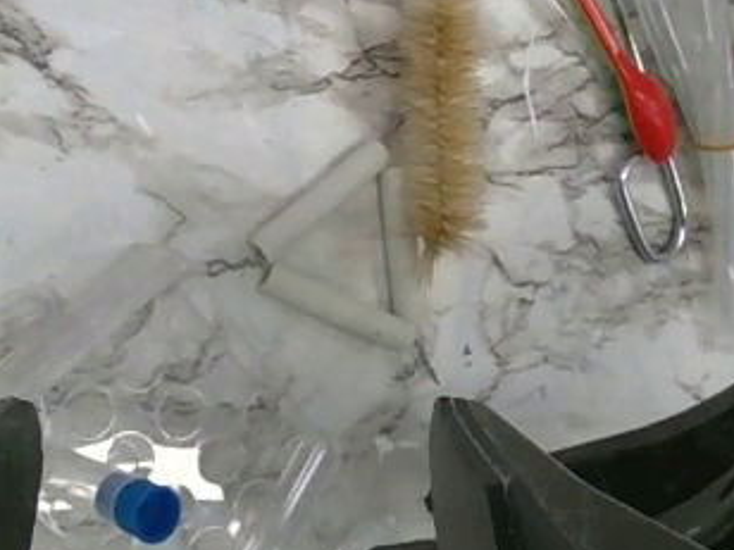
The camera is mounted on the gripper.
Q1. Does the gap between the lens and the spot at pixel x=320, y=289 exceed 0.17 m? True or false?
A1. true

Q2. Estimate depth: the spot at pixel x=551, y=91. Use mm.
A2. 384 mm

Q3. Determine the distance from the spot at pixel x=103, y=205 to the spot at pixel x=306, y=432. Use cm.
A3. 10.2 cm

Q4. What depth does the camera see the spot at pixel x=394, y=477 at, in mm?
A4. 363 mm

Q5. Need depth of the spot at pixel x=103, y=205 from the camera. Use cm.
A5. 30.0 cm

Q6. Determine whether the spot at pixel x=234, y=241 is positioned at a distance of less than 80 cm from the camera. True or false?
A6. true

